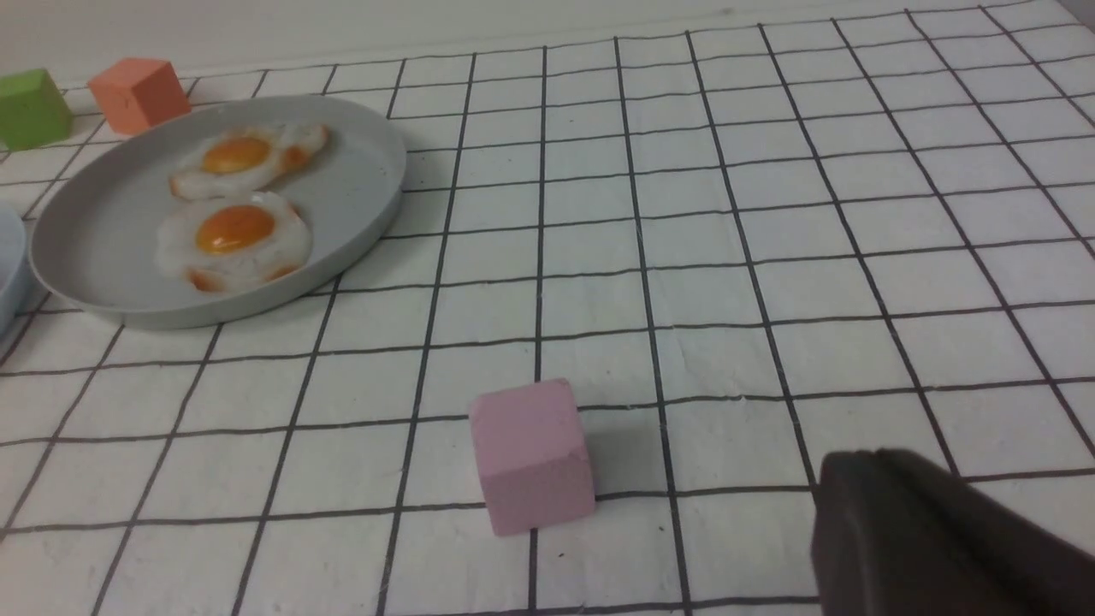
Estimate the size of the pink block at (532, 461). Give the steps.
Actual size: about 4.6 cm
Endpoints: (515, 388), (548, 524)
Size in the image = sqrt((548 - 515)^2 + (524 - 388)^2) = 140 px
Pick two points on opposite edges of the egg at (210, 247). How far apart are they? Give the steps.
Actual size: about 7.6 cm
Endpoints: (155, 256), (310, 231)
Size in the image = sqrt((310 - 155)^2 + (256 - 231)^2) = 157 px
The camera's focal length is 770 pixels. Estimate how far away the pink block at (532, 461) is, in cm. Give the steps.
Depth = focal length * actual size / size in the image = 770 * 4.6 / 140 = 25.3 cm
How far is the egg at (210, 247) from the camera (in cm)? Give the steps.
Depth = focal length * actual size / size in the image = 770 * 7.6 / 157 = 37.3 cm
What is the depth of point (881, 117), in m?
0.433
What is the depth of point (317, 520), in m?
0.275
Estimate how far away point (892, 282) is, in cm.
33.6
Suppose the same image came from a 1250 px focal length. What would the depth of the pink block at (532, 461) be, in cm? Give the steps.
Depth = focal length * actual size / size in the image = 1250 * 4.6 / 140 = 41.1 cm
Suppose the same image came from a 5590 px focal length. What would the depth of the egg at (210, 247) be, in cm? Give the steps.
Depth = focal length * actual size / size in the image = 5590 * 7.6 / 157 = 270.6 cm
